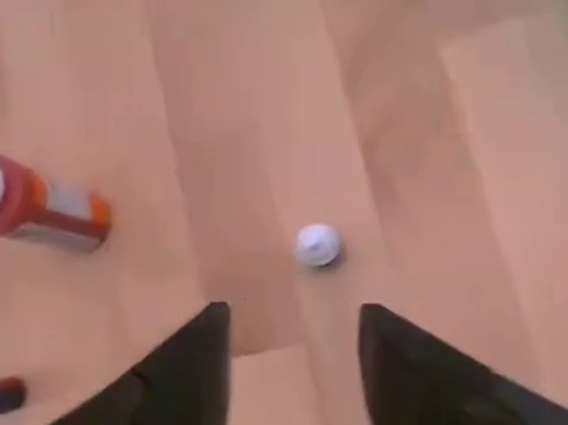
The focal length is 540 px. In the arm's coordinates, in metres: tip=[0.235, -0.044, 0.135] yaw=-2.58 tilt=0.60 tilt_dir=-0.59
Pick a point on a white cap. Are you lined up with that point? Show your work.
White cap: at (319, 237)
Going straight down, the gripper lands at: (349, 347)
Offset right in the picture ≈ -0.008 m
Offset up in the picture ≈ 0.044 m
Picture right, in the arm's axes = (cos(yaw), sin(yaw)) = (cos(-2.58), sin(-2.58)) = (-0.846, -0.533)
Picture up, in the arm's axes = (-sin(yaw), cos(yaw)) = (0.533, -0.846)
Move = offset right * picture right + offset up * picture up = -0.008 * (-0.846, -0.533) + 0.044 * (0.533, -0.846) = (0.030, -0.033) m
Goal = tip + move = (0.235, -0.044) + (0.030, -0.033) = (0.265, -0.077) m
Distance to move = sqrt(0.030^2 + (-0.033)^2) = 0.045 m
Lined up (within 0.02 m)? 0.045 >= 0.02, so no
